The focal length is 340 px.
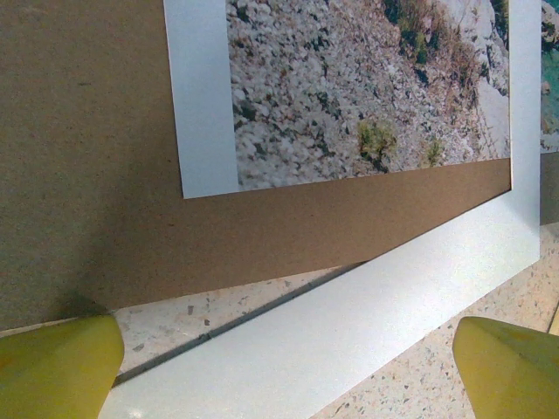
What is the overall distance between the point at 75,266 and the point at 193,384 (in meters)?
0.052

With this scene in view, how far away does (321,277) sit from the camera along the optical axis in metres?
0.124

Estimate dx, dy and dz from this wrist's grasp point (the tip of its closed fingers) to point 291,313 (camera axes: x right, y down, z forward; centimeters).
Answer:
(0.3, 0.3, 2.6)

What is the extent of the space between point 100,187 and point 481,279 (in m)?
0.182

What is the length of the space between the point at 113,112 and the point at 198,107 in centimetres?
2.2

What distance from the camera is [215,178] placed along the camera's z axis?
0.322 feet

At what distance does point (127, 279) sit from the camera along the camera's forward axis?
0.091 meters

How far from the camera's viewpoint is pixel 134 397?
3.82 inches

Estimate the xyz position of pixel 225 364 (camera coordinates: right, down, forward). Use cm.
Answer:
(-1.7, 5.0, 11.0)

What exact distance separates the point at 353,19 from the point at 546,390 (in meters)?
0.111

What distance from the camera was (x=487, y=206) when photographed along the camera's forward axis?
0.168m

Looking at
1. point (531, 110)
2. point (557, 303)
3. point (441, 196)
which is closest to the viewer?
point (441, 196)

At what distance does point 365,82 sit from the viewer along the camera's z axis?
11.9 cm

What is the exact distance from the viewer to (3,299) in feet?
0.257

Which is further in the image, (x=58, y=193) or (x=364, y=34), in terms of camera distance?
(x=364, y=34)

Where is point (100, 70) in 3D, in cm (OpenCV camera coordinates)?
(-4.3, -3.3, 8.0)

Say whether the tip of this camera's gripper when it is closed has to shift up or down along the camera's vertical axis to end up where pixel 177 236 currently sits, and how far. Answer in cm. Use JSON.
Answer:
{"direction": "up", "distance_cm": 2.6}

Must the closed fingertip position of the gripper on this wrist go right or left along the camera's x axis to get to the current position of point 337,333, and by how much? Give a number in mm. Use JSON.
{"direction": "right", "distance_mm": 21}

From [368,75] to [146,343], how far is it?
4.42 inches

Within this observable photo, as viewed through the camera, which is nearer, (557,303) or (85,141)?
(85,141)

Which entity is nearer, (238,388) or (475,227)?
(238,388)

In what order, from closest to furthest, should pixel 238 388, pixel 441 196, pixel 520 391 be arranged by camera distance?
pixel 520 391 < pixel 238 388 < pixel 441 196

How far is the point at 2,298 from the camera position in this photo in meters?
0.078

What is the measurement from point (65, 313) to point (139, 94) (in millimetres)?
58

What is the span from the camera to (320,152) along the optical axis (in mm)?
114

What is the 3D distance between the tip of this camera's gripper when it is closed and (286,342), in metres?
0.030

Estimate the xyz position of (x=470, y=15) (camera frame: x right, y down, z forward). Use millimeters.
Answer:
(80, -81, 140)
